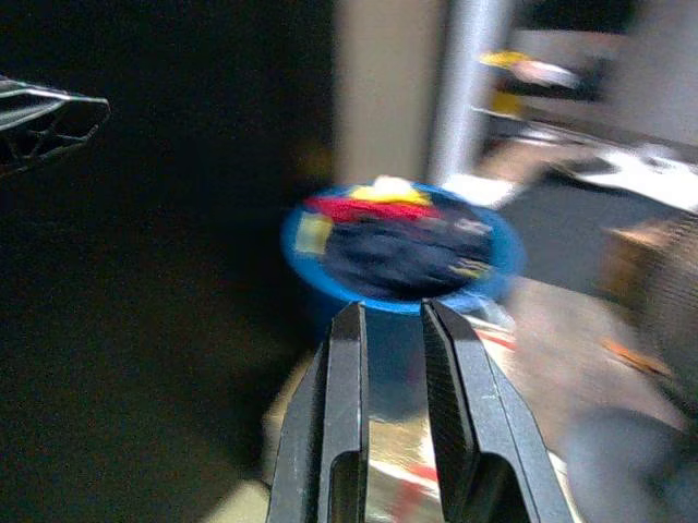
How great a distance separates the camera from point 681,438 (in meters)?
0.77

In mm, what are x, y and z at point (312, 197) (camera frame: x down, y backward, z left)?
(-96, -721, 55)

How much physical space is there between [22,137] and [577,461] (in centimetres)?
101.0

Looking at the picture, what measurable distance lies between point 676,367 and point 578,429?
1.184 feet

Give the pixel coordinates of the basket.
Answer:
[399, 245]

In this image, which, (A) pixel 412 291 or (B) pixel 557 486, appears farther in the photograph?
(A) pixel 412 291

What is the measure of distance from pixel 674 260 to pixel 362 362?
0.69m

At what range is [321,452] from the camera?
0.07 metres

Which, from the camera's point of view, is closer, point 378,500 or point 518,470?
point 518,470

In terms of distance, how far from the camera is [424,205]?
0.70 metres

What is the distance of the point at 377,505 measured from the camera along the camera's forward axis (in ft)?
2.14

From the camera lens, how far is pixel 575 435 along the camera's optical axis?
914 millimetres

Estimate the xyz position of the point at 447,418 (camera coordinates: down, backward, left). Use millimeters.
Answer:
(29, -79, -18)

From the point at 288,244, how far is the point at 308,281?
0.07 meters

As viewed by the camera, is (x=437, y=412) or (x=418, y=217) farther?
(x=418, y=217)

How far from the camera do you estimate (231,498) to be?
33.69 inches

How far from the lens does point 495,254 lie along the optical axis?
60.4cm

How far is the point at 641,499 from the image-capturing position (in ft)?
2.71
